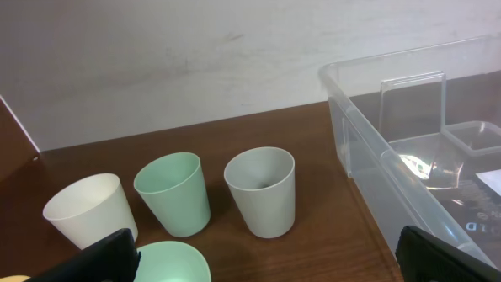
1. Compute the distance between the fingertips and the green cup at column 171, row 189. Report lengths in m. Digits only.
0.216
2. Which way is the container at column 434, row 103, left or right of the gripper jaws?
right
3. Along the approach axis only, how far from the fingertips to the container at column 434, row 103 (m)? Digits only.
0.323
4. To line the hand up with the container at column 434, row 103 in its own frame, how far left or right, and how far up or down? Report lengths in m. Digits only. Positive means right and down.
0.246, 0.051
